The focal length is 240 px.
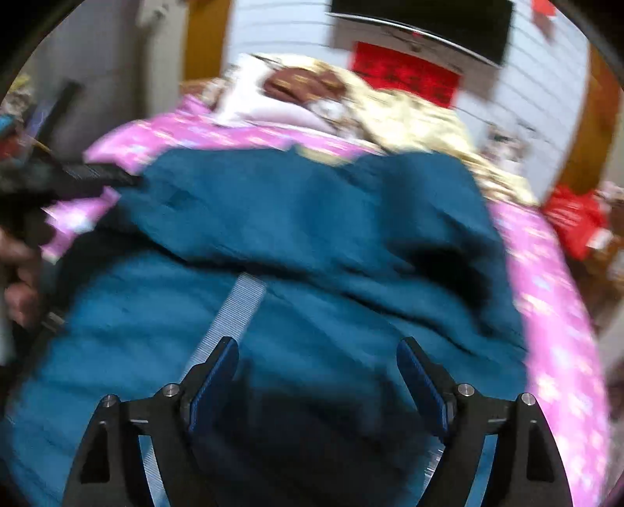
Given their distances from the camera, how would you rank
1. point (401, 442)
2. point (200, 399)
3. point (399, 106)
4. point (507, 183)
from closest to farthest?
point (200, 399)
point (401, 442)
point (507, 183)
point (399, 106)

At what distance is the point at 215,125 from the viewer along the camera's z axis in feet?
1.949

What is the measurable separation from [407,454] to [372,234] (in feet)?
0.534

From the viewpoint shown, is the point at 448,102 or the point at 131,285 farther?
the point at 448,102

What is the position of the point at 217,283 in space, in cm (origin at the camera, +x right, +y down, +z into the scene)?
(-7.8, 0.6, 18.3)

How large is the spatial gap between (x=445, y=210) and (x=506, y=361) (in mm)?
152

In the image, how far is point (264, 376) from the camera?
14.0cm

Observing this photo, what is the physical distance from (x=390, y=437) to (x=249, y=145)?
0.576 metres

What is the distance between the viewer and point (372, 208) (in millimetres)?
197

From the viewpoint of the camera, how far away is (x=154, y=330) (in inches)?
5.59

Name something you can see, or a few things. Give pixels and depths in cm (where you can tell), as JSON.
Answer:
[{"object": "teal garment", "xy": [312, 242], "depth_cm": 18.2}, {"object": "pale grey strip", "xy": [238, 307], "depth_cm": 17.4}, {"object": "pink flowered sheet", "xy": [553, 296]}]

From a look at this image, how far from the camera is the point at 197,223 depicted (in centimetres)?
18.3

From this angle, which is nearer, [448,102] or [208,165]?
[208,165]

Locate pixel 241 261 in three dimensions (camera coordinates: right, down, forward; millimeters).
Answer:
(-57, -12, 185)

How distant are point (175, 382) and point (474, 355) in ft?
0.755

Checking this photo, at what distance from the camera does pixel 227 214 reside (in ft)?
0.615

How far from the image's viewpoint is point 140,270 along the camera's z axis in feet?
0.582

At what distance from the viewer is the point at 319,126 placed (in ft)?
2.038
